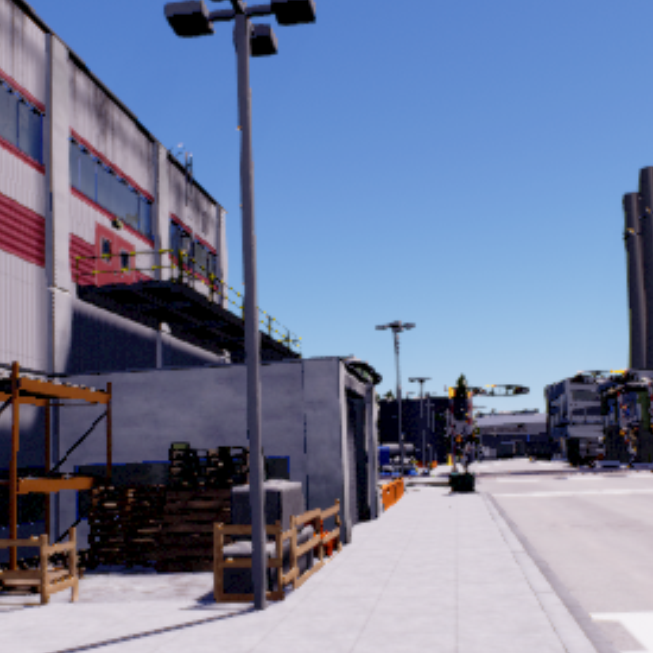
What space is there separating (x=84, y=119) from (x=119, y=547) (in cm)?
1385

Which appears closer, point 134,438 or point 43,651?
point 43,651

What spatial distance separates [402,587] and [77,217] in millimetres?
16324

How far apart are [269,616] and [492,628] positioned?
132 inches

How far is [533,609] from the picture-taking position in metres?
10.6

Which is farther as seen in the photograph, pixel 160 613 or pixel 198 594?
pixel 198 594

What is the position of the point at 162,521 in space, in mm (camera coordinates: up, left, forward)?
(-4644, 3826, 17593)

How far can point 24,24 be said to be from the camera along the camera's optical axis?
2207 cm

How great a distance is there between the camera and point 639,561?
16187mm

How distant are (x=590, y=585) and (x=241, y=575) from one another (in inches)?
256

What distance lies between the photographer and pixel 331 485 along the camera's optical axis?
64.0 feet

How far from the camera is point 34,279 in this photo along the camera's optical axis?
21204mm

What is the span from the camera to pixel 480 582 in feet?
42.5

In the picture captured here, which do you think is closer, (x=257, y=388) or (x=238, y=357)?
(x=257, y=388)

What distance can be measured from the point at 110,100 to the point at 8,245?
9130mm

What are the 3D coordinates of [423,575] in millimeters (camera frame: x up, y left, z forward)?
(-4785, -1860, 14008)

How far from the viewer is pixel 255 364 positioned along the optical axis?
12.2 metres

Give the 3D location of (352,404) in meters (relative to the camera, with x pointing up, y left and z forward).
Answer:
(-2.84, -0.94, 26.24)

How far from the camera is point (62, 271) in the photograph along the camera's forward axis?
22379 mm

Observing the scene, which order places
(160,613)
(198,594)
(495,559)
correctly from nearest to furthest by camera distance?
(160,613) < (198,594) < (495,559)

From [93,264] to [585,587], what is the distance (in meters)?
18.0

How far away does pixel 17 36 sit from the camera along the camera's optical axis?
71.0 ft

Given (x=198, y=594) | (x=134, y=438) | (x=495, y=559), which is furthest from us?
(x=134, y=438)
